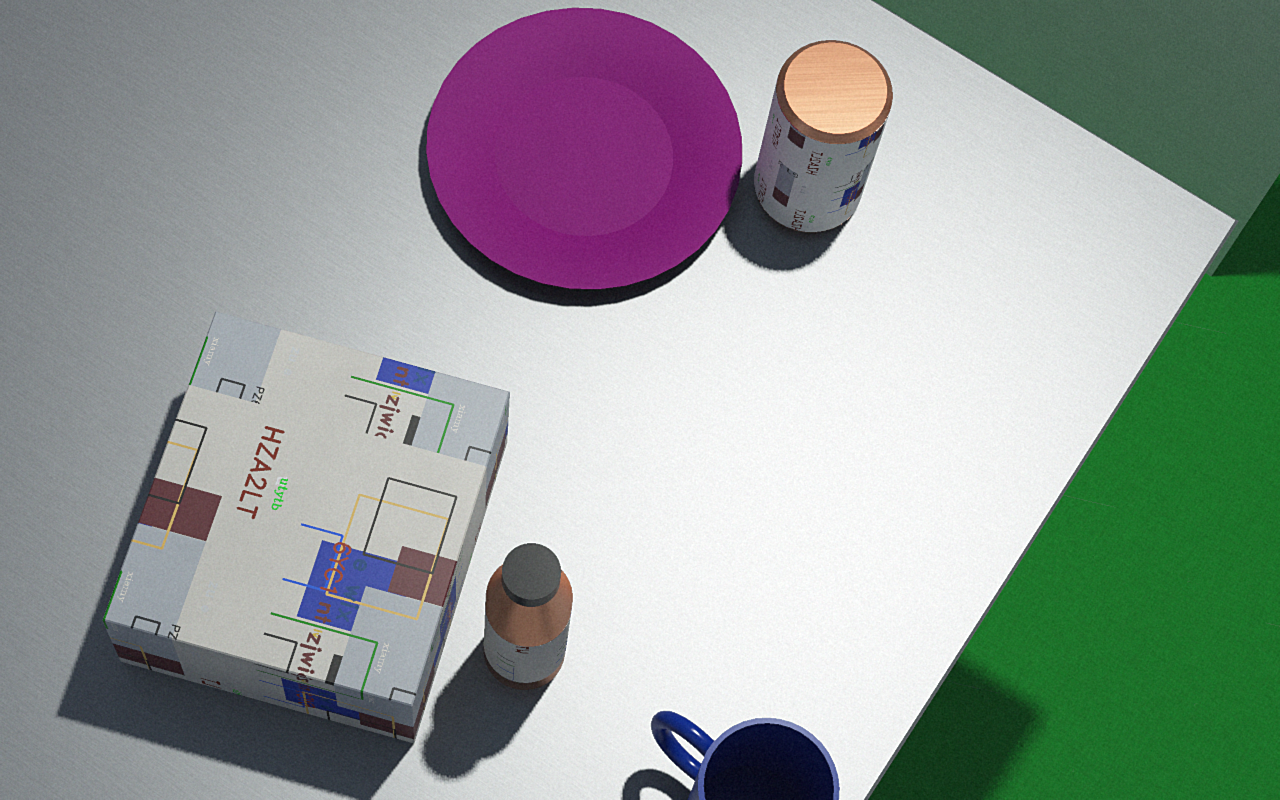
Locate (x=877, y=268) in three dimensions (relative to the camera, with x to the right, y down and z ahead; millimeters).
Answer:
(142, -79, 1500)

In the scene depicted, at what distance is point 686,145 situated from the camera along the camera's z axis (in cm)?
151.4

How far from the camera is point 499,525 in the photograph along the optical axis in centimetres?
142.3

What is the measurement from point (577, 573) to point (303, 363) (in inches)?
7.70

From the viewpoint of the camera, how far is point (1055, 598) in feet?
7.117

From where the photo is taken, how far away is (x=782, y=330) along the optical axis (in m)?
1.481

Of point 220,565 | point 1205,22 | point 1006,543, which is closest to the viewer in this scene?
point 220,565

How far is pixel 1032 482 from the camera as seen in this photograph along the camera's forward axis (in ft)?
4.774

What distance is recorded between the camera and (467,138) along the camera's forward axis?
150.2 cm

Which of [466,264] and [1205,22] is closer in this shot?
[466,264]

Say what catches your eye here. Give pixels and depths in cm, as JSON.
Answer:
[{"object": "plate", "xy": [584, 148], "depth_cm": 151.2}, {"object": "box", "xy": [310, 527], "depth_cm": 133.2}]

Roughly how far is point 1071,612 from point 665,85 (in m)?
0.823

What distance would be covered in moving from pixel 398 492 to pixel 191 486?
0.361 feet

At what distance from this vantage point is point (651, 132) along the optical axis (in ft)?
4.985

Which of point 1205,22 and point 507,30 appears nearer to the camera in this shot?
point 507,30

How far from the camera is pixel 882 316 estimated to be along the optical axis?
4.883ft

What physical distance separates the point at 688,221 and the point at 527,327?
0.116m

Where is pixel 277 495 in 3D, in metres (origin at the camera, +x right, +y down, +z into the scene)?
(-0.193, 0.051, 1.337)
